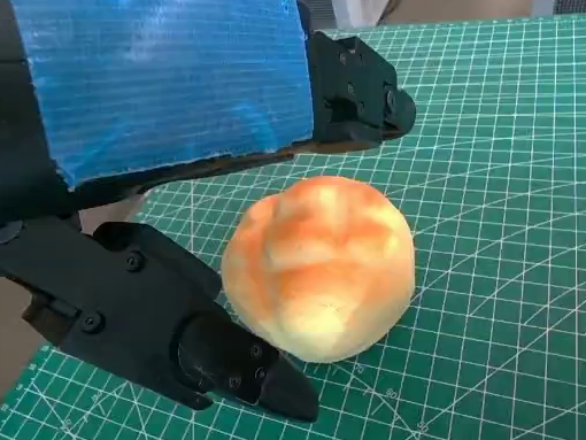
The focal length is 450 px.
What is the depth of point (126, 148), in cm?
6.1
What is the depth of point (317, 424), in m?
0.17
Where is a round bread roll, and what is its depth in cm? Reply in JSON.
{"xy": [320, 264], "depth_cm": 15.6}
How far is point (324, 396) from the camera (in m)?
0.17
